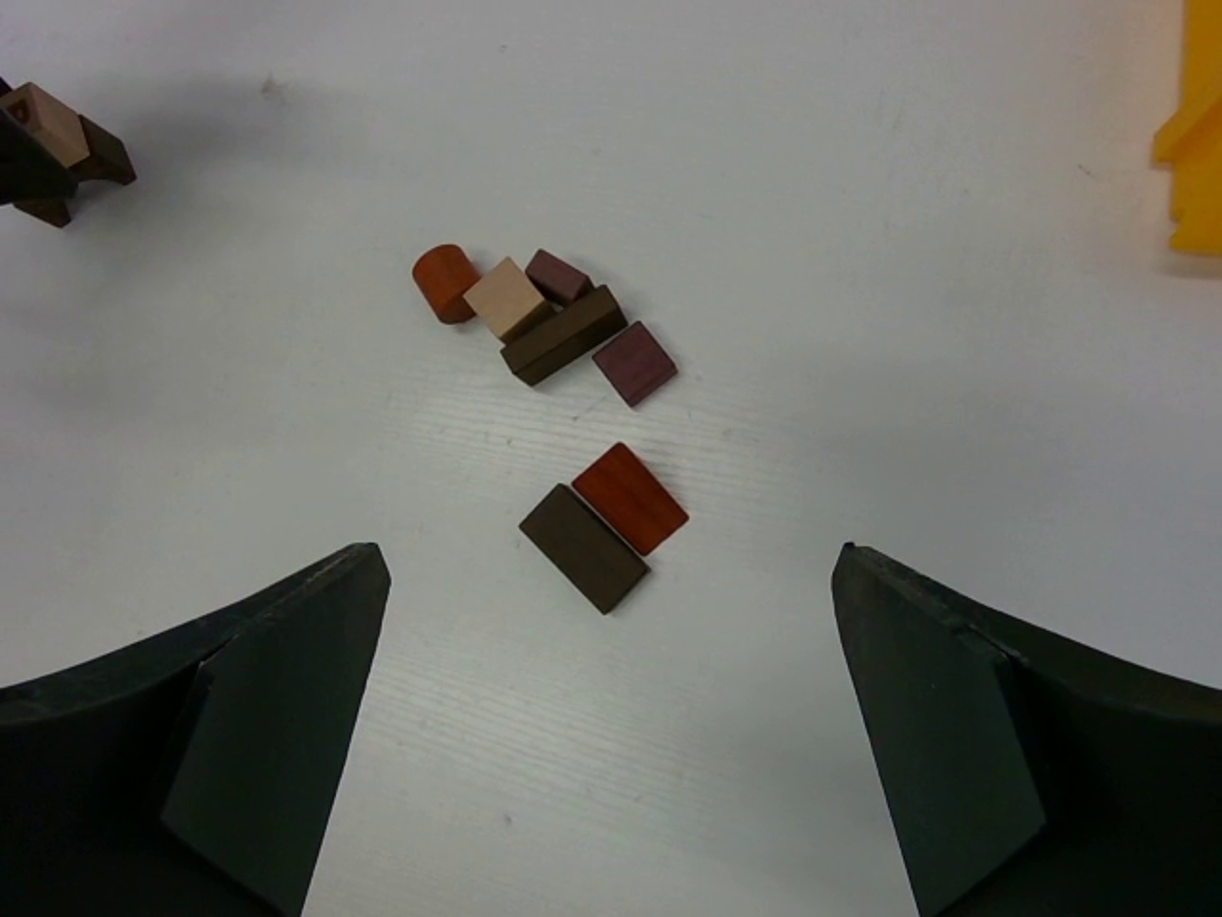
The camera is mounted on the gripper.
The dark slab at (634, 362) has a width of 2.9 cm.
Judging by eye, the dark brown block at (587, 553) is 35.0 cm from the camera.
Lengthwise, the dark brown block at (587, 553) comes in at around 5.7 cm.
The distance from the dark slab at (634, 362) to the dark brown block at (587, 553) is 9.2 cm.
To fit around the dark brown block at (587, 553), the fingers should spread 2.9 cm.
